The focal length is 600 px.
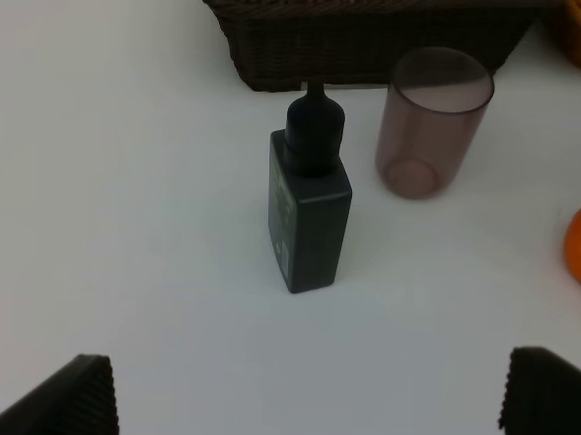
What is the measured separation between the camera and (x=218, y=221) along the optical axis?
44.6 cm

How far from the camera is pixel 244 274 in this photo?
1.376 ft

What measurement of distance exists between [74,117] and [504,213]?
1.168 ft

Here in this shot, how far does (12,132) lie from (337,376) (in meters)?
0.325

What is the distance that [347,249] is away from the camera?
0.436 m

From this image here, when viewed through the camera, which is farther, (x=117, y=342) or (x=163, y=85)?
(x=163, y=85)

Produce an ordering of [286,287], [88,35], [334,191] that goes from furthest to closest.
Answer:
[88,35]
[286,287]
[334,191]

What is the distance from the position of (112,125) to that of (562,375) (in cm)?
45.4

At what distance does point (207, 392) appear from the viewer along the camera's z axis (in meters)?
0.367

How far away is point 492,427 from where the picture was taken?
362mm

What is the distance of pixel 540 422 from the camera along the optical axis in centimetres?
10.6

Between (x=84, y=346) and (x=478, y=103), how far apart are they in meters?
0.302

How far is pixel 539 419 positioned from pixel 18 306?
36.6 centimetres

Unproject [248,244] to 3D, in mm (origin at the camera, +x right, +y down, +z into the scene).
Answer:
(-31, 19, 435)

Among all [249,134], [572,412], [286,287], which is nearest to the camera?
[572,412]

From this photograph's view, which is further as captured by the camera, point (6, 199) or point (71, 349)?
point (6, 199)

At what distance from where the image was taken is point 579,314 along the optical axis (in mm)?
413

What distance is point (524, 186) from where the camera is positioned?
48.1 cm

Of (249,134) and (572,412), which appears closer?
(572,412)

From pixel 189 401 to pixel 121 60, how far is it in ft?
1.080

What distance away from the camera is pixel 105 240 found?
43.1cm

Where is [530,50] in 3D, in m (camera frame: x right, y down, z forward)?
(0.233, -0.162, 0.588)

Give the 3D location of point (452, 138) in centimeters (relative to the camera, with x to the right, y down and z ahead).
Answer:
(10.9, -5.3, 40.3)
